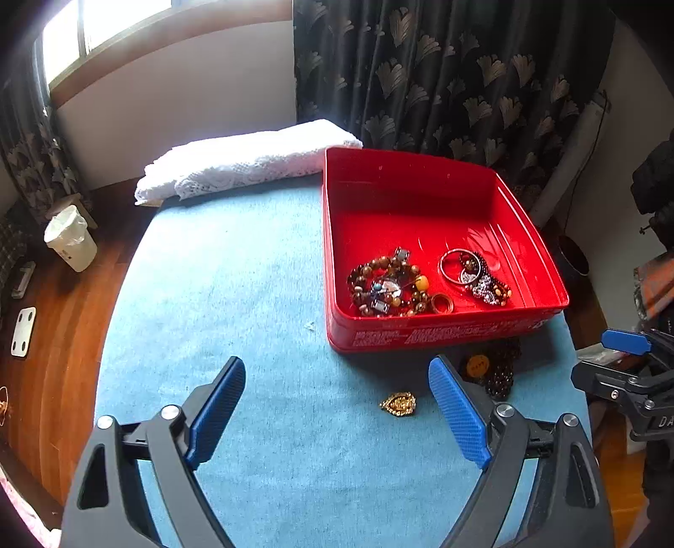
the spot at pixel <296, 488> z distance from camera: 15 centimetres
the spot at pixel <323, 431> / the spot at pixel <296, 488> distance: 5 centimetres
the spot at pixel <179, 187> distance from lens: 29 centimetres
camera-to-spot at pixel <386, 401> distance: 20 centimetres
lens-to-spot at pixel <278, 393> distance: 20 centimetres
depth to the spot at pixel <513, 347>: 22 centimetres
